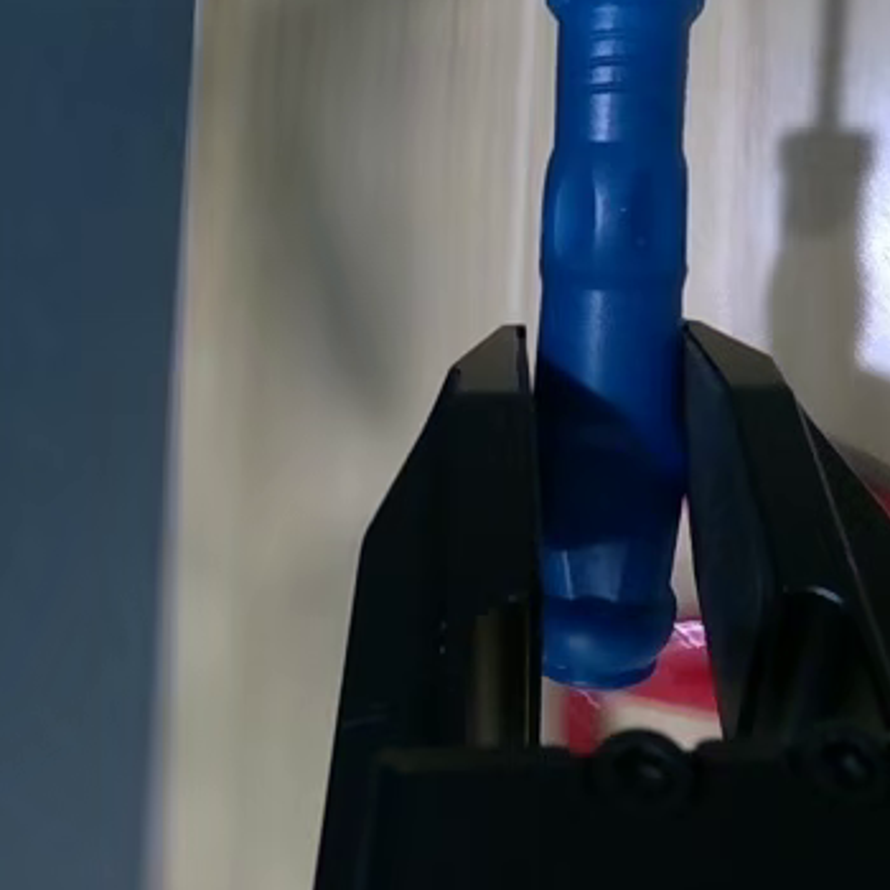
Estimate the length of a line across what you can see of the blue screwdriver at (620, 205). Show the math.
True size ≈ 1.7 cm
Edge pixels: (543, 203), (686, 207)
Apparent size = √((686 - 543)² + (207 - 203)²) = 143 px
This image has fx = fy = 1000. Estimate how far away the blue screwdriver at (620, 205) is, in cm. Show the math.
Distance from the camera = focal length × true size / apparent size = 1000 × 1.7 / 143 = 11.9 cm
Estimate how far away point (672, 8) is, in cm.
11.7
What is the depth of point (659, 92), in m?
0.120
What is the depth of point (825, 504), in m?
0.092
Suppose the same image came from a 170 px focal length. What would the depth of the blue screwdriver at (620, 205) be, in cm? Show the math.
Distance from the camera = focal length × true size / apparent size = 170 × 1.7 / 143 = 2.0 cm
